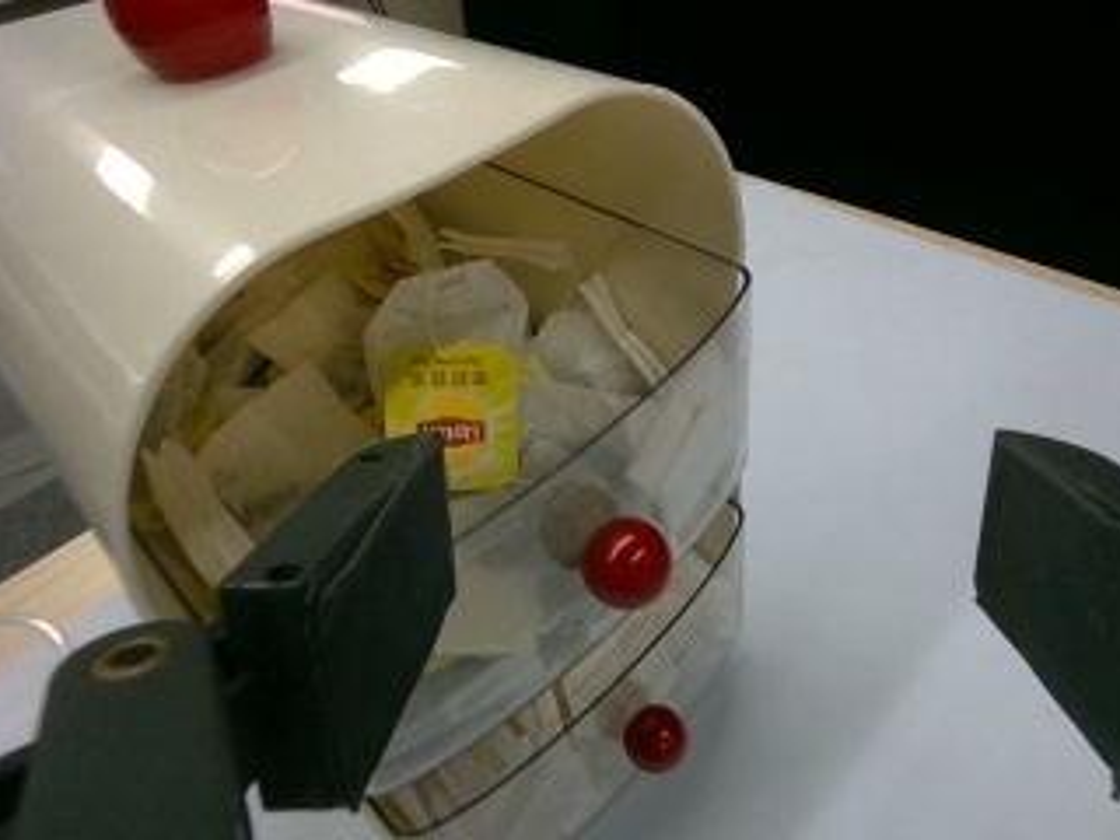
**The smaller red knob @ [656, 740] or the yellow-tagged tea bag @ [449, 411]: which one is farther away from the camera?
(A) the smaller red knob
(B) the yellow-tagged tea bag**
(A) the smaller red knob

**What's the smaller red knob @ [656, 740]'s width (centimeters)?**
1.7 centimeters.

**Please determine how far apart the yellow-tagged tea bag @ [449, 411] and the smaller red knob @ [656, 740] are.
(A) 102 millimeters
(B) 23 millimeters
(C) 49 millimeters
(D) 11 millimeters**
(A) 102 millimeters

